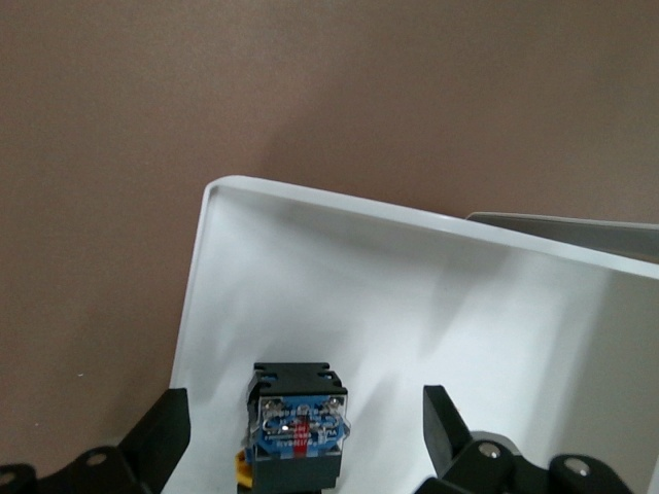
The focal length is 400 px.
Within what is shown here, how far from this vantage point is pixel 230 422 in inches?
6.26

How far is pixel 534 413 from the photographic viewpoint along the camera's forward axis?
0.205 m

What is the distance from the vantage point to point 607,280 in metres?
0.191

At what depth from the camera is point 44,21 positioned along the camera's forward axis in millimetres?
191

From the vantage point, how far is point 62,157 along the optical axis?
20.1 centimetres

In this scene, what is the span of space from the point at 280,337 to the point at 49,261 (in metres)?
0.139

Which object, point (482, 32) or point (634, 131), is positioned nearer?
point (482, 32)

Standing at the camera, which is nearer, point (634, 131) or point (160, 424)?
point (160, 424)

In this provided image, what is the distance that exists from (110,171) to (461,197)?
0.211 m

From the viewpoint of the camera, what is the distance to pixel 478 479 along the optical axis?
3.64 inches

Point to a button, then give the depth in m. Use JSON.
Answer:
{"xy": [298, 429], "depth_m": 0.141}

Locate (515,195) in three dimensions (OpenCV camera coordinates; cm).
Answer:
(12.8, -3.8, 27.7)

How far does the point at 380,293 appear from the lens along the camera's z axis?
0.169 metres

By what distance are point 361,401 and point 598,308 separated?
0.126m

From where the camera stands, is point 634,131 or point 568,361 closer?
point 568,361

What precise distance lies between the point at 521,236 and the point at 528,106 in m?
0.193

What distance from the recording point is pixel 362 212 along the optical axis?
118 millimetres

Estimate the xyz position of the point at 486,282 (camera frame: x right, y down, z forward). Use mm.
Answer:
(71, 16, 183)
